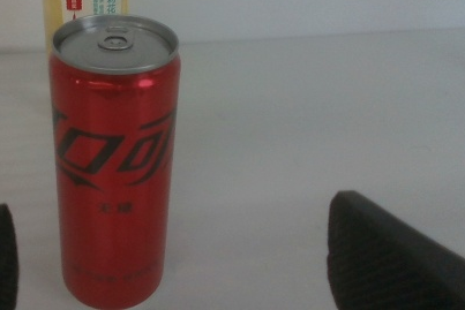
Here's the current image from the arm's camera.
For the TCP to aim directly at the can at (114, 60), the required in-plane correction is 22 millimetres to the left and 11 millimetres up.
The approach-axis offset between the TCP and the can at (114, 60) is 107 millimetres.
